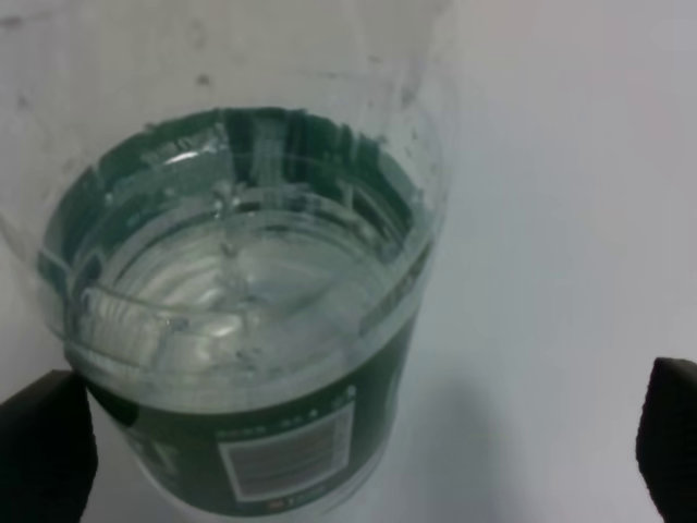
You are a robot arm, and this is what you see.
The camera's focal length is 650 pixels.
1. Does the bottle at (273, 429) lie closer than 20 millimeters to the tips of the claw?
No.
